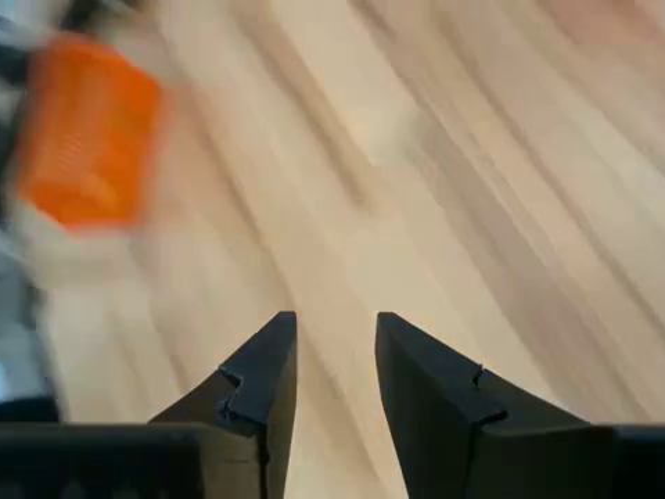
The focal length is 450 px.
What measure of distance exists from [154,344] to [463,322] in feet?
0.891

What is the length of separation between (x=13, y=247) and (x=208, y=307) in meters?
0.348

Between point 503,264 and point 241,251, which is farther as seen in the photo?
point 241,251

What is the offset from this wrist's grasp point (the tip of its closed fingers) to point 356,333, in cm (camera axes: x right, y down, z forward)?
(1.2, 3.1, 16.4)

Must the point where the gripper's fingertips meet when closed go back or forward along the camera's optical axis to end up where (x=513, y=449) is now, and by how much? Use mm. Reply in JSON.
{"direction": "back", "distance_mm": 56}

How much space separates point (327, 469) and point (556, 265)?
0.588 ft

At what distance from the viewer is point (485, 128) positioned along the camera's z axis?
0.777 ft

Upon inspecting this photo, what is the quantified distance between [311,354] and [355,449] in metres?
0.063

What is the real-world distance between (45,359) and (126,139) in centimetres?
31.8

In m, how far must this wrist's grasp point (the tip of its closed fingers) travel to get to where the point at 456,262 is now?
0.147

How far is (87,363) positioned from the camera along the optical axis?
44.8 centimetres

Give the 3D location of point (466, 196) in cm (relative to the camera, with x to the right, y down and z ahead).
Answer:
(6.9, -2.8, 24.1)

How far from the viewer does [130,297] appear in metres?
0.408

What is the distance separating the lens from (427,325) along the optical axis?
0.249m

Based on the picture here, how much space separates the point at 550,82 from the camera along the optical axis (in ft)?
0.726

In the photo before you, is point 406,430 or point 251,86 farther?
point 251,86

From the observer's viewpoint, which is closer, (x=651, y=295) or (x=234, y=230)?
(x=651, y=295)

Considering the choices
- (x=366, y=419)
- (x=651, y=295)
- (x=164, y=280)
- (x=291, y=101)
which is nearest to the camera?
(x=651, y=295)

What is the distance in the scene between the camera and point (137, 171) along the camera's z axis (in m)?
0.373

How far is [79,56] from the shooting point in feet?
1.235

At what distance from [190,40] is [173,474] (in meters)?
0.406

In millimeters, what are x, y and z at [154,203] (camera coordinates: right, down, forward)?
(-160, -42, 394)

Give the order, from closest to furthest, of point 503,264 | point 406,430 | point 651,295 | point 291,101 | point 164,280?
1. point 406,430
2. point 651,295
3. point 503,264
4. point 291,101
5. point 164,280

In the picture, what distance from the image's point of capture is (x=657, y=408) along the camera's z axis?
0.636 ft

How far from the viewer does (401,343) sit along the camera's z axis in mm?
88

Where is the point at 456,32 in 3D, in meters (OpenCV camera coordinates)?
(0.066, -0.117, 0.247)

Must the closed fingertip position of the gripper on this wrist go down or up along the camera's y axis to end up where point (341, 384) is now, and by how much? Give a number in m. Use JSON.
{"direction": "down", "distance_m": 0.064}
